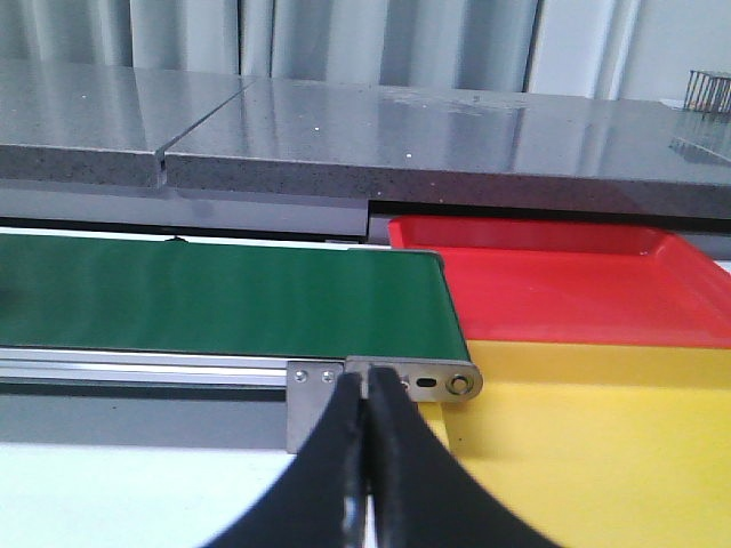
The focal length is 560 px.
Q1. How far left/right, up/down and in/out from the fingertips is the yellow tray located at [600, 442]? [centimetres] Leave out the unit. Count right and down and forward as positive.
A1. [15.0, 16.8, 20.6]

